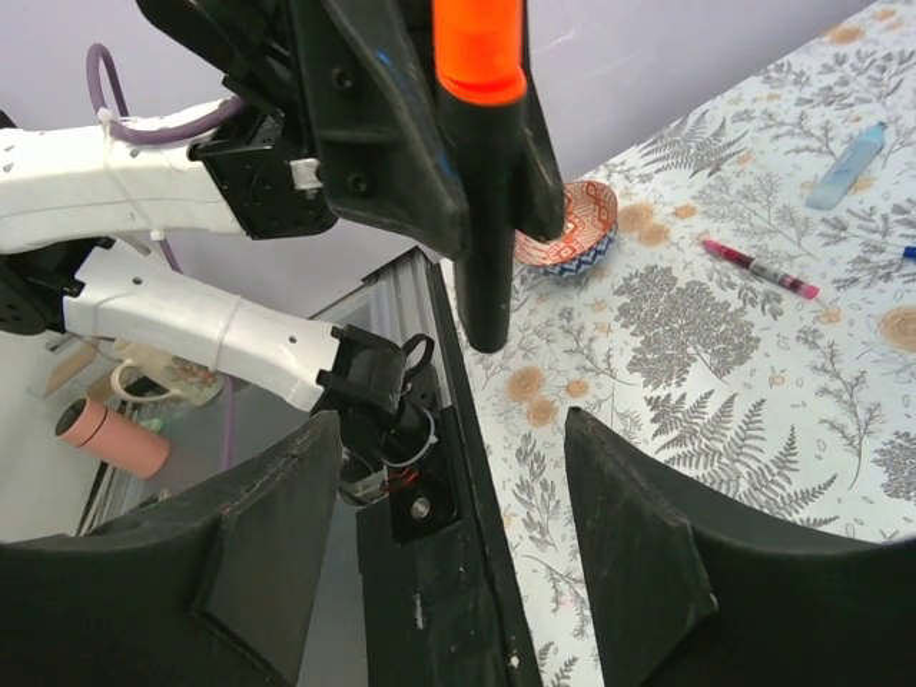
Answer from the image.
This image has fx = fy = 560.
Query: On a mirror-reversed display of this view, which side of the bright orange cap seen at (475, 32) would the red pen seen at (733, 256) show up on, right or left?
Result: left
Query: With the gripper at the image centre, which of its sides is less likely to bump the red pen seen at (733, 256), right or left?
Result: left
Query: Assuming identical actual sizes, which would cover more pixels: the red pen seen at (733, 256) or the bright orange cap seen at (475, 32)?
Result: the bright orange cap
